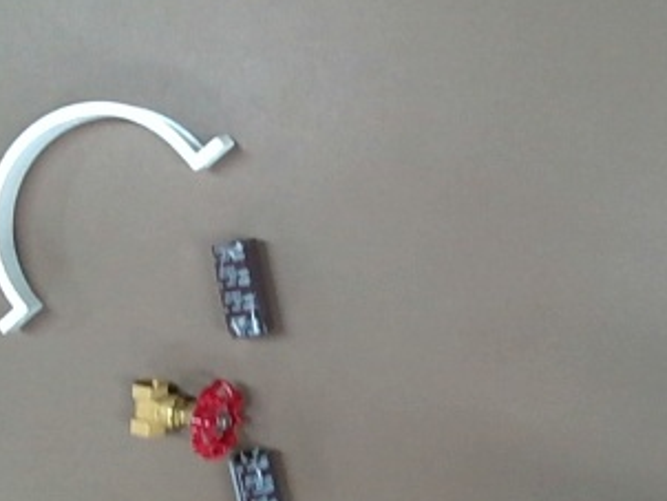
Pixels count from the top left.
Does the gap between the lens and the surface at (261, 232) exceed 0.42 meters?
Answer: yes
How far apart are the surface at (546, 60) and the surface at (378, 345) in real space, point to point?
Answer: 0.21 meters
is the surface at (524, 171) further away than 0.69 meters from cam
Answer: no
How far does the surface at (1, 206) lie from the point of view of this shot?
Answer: 0.57 meters
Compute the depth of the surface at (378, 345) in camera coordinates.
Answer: 0.56 meters
